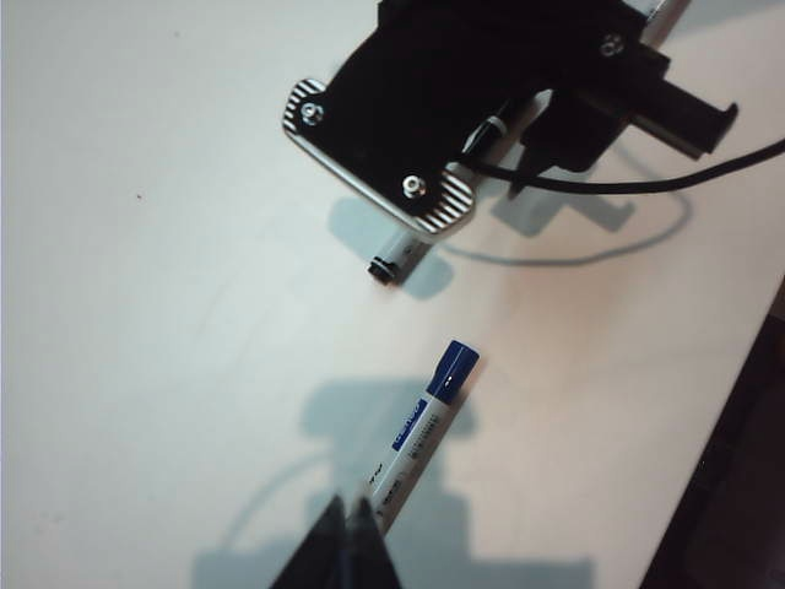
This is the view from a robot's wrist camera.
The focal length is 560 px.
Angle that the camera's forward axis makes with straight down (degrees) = 17
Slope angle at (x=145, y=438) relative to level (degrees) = 0
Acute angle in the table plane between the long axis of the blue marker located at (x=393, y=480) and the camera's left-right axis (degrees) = 58
